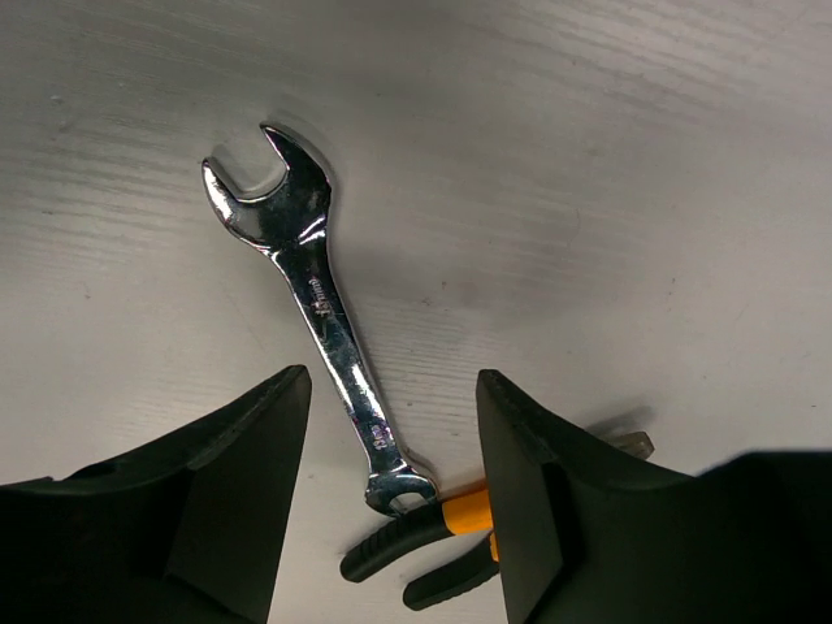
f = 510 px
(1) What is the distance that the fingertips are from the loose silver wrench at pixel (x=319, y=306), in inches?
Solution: 1.2 in
